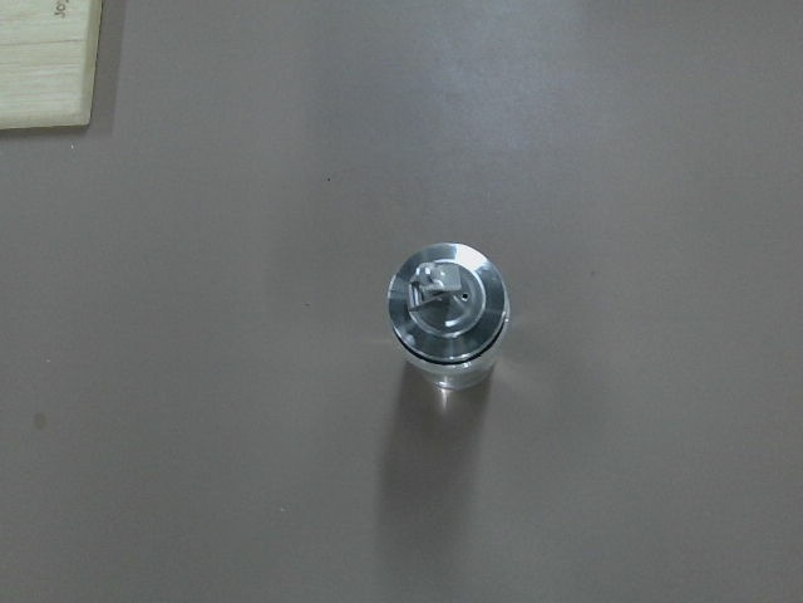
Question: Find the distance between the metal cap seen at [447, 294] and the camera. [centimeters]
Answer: 23.5cm from the camera.

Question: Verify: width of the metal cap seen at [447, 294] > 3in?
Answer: No.

